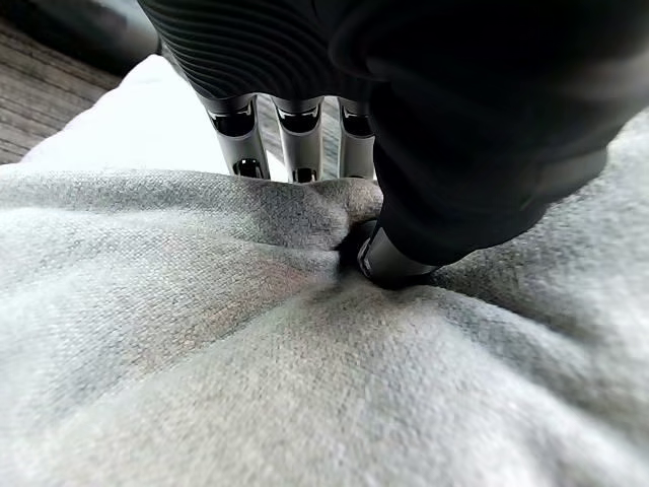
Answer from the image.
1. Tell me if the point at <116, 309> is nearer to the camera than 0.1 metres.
Yes.
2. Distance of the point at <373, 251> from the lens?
Approximately 0.087 metres.
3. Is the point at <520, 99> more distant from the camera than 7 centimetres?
No.
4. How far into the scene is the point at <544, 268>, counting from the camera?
Approximately 0.071 metres.
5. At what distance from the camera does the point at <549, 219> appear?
Approximately 0.072 metres.
